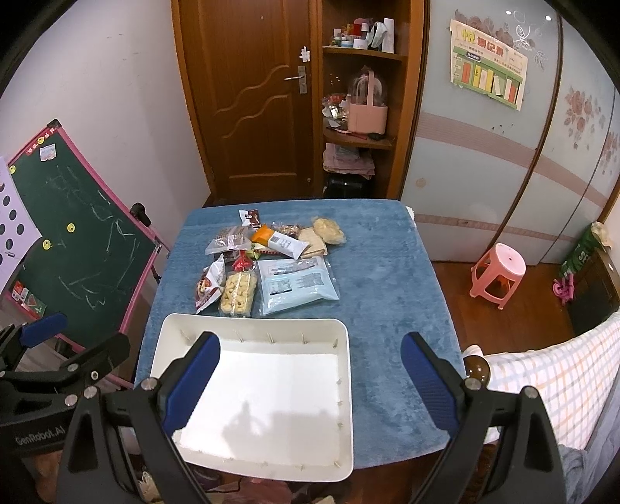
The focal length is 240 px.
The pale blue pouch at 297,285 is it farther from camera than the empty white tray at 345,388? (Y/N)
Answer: Y.
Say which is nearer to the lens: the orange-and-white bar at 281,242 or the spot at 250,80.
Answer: The orange-and-white bar at 281,242.
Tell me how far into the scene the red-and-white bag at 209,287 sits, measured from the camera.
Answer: 44.0 cm.
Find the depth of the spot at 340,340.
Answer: 37.8 cm.
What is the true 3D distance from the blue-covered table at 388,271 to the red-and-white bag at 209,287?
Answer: 38.3 cm.
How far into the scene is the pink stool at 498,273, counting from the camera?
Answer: 101.6 cm.
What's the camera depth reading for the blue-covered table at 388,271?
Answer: 51.6 cm.
